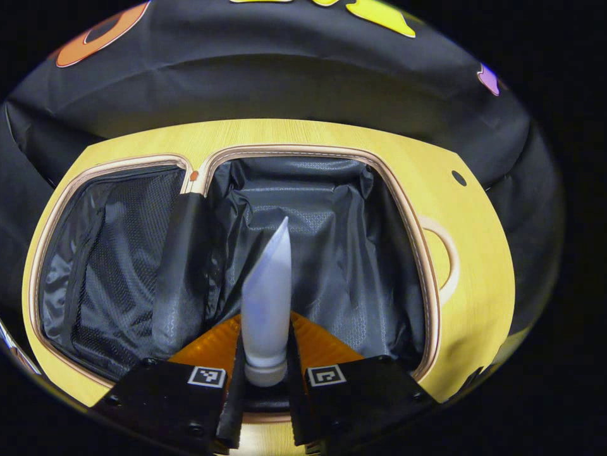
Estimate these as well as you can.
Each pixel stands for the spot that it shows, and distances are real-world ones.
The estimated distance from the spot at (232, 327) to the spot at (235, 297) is sixty-seven millimetres.
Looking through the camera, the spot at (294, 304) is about one hundred eighty-two millimetres away.
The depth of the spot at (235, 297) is one hundred seventy-four millimetres.
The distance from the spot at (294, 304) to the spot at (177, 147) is three hundred thirty-eight millimetres.
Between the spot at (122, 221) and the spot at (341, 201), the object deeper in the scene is the spot at (341, 201).
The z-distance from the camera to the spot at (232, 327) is one hundred ten millimetres.
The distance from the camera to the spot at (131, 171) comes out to one hundred seventy-three millimetres.
